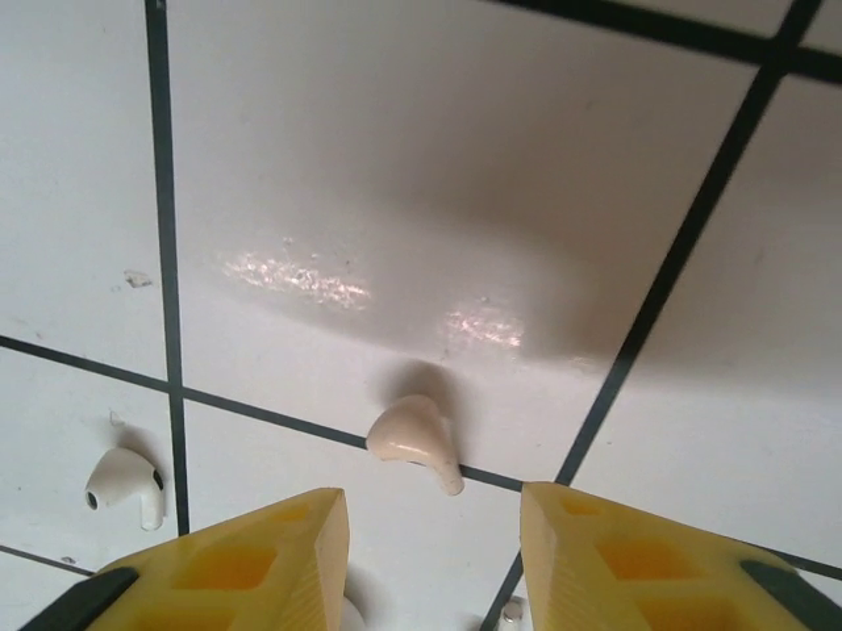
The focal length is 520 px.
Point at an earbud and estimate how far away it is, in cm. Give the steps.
Position in the image: (124, 473)
Edge pixels: (92, 472), (162, 500)
Span in the image = √((162 - 92)² + (500 - 472)²) = 75 px
Actual span ≈ 2.2 cm
Distance = focal length · actual span / span in the image = 520 · 2.2 / 75 = 15.3 cm
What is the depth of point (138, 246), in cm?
11.2
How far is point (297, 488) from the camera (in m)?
0.14
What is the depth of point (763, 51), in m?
0.08
